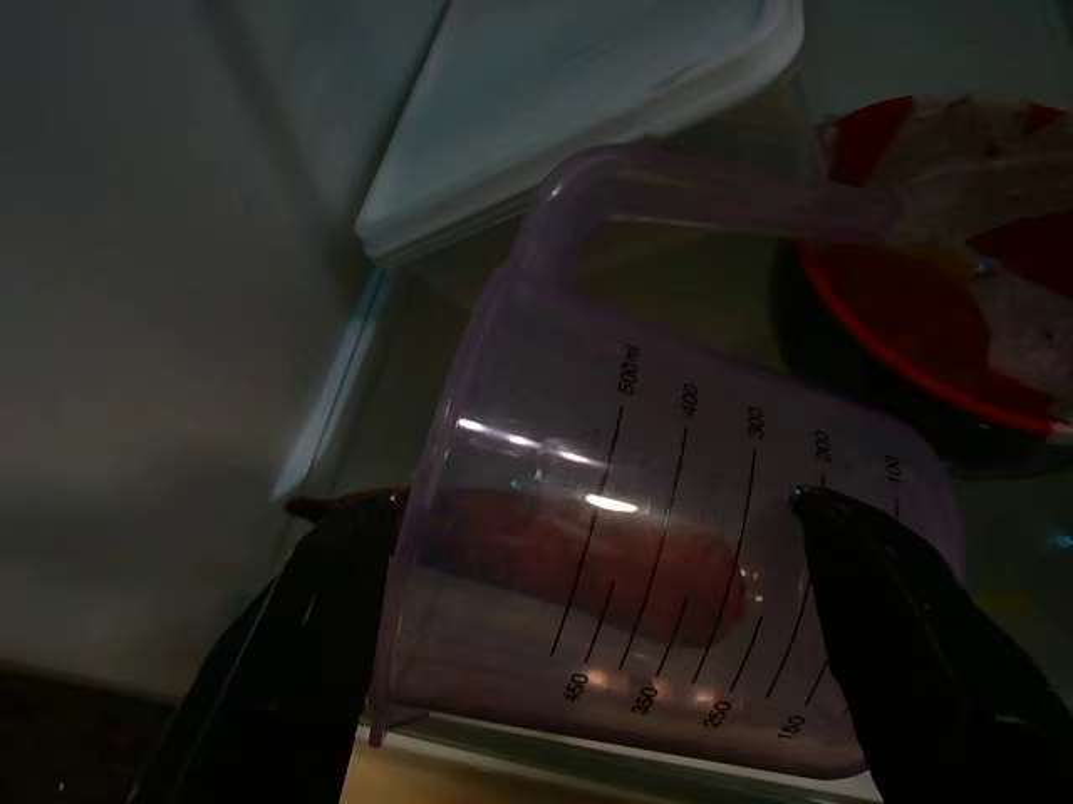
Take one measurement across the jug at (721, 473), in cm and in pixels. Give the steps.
True span ~ 9.3 cm
Edge pixels: (432, 432), (956, 507)
Span in pixels = sqrt((956 - 432)**2 + (507 - 432)**2) = 529 px
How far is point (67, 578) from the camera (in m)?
0.14
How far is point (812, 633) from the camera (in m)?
0.11
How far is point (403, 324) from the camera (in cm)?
23.7
